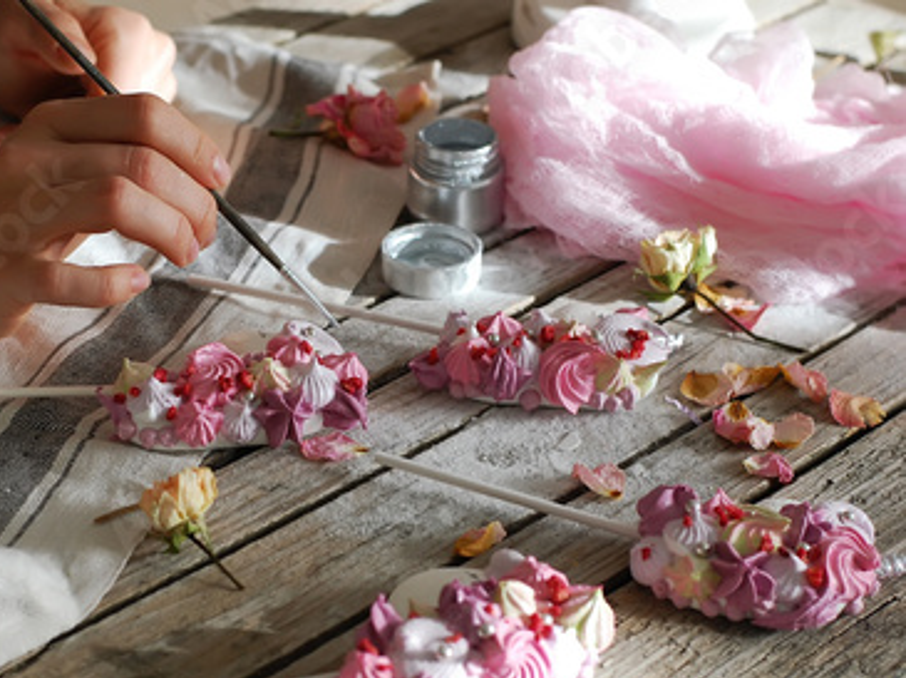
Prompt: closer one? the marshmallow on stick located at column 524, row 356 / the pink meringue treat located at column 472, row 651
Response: pink meringue treat

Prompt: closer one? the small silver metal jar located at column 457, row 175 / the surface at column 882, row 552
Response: surface at column 882, row 552

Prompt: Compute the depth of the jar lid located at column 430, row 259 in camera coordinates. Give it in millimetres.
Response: 914

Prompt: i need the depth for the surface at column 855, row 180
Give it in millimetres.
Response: 882

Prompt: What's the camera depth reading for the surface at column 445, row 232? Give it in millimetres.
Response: 914

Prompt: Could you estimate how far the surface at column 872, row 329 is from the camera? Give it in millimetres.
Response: 870

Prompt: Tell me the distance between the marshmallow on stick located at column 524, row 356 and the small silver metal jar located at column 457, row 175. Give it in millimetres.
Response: 136

